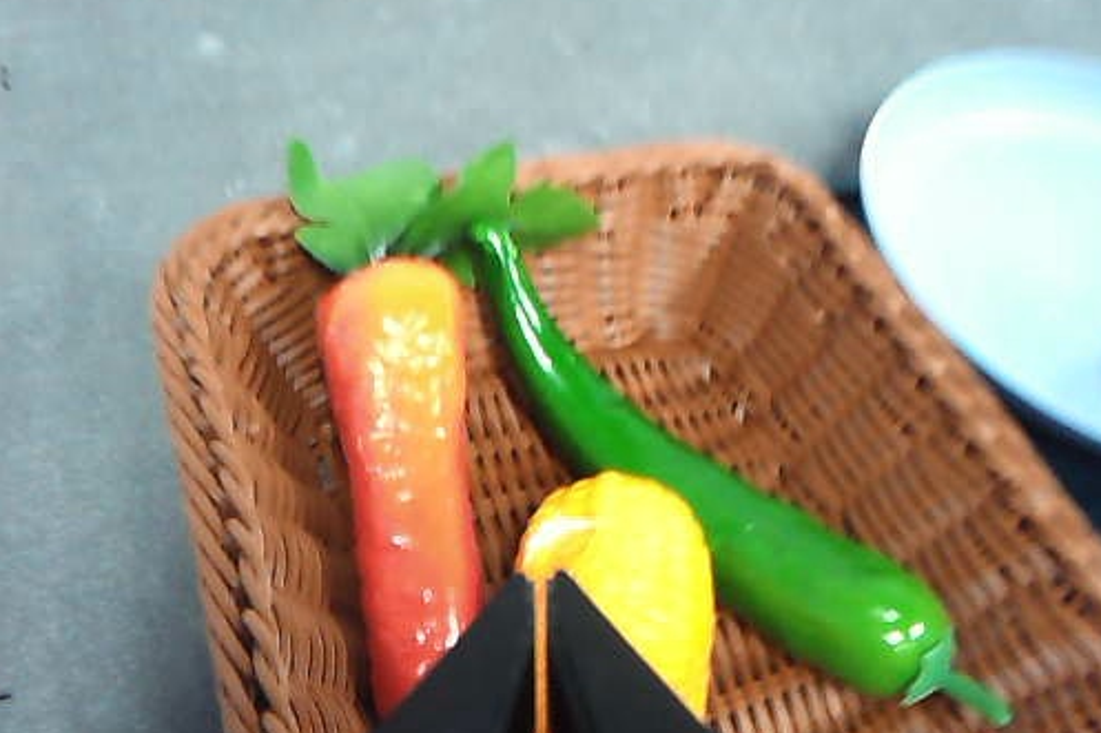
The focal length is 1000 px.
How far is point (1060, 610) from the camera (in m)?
0.24
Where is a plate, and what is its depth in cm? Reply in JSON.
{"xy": [1048, 191], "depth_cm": 41.8}
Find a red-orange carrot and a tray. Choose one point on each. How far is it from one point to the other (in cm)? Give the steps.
Red-orange carrot: at (388, 322), depth ~ 24.3 cm
Tray: at (729, 295), depth ~ 32.2 cm
Offset in the image plane ~ 9.7 cm
Depth offset = 32.2 - 24.3 = 7.9 cm
Straight-line distance = sqrt(offset in the image plane**2 + depth offset**2) = sqrt(9.7**2 + 7.9**2) = 12.5 cm
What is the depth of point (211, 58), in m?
0.42
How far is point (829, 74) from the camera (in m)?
0.47
